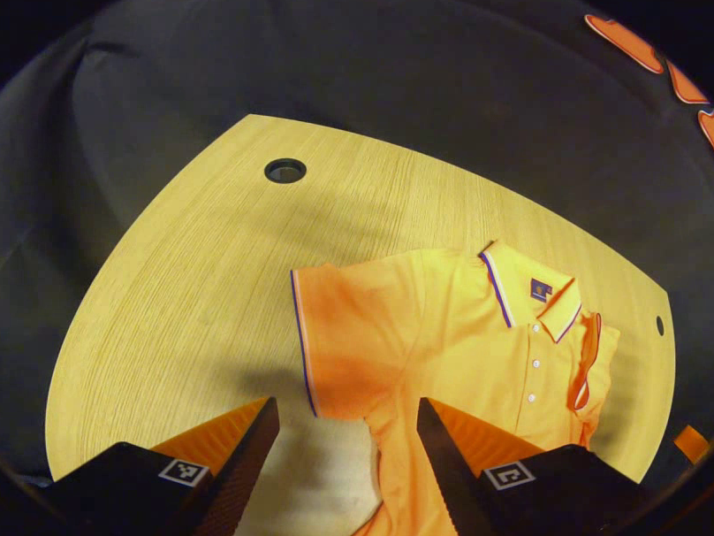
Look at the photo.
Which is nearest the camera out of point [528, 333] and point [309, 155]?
point [528, 333]

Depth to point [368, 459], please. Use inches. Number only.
7.7

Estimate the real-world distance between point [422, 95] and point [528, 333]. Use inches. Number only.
14.8

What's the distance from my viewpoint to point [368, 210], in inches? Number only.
13.6

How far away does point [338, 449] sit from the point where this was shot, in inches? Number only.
7.8

